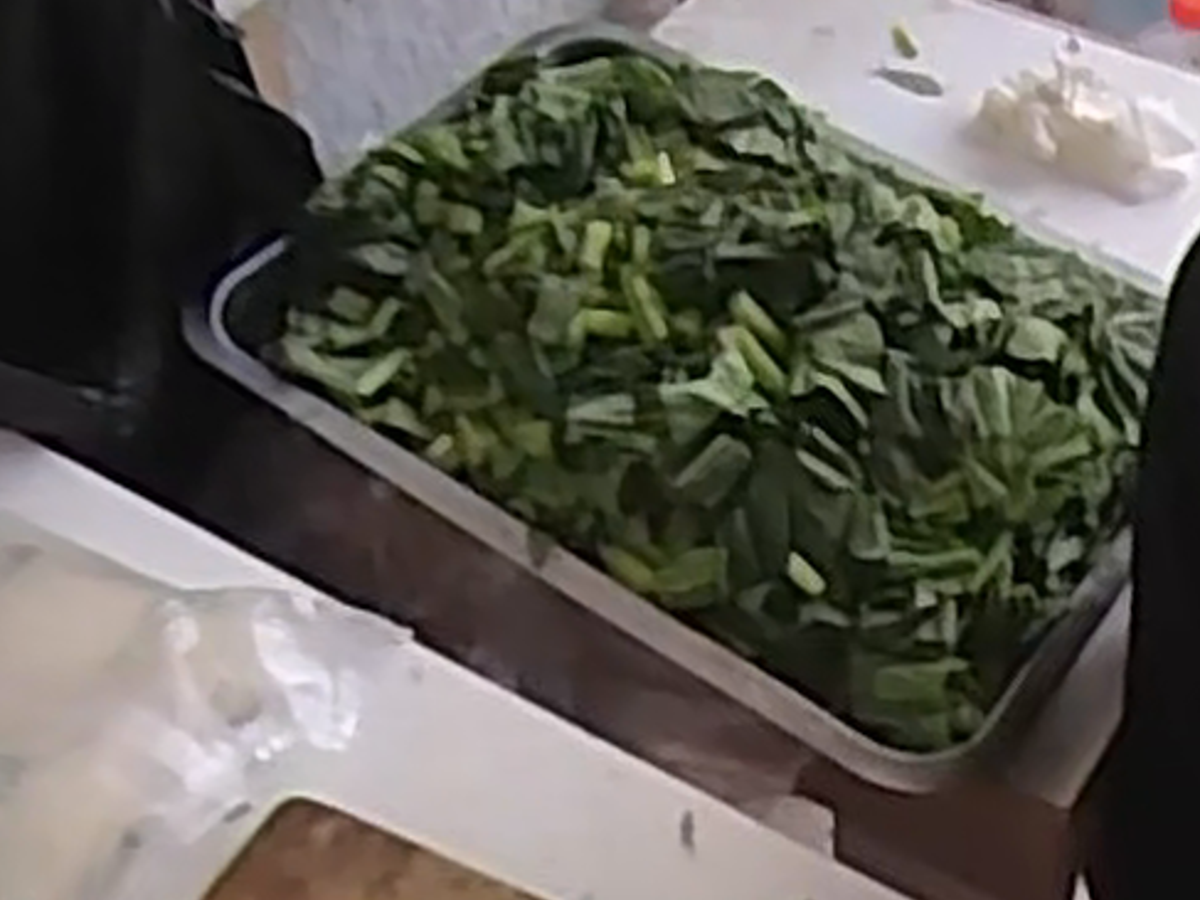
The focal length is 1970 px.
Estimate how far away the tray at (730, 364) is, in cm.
72.6
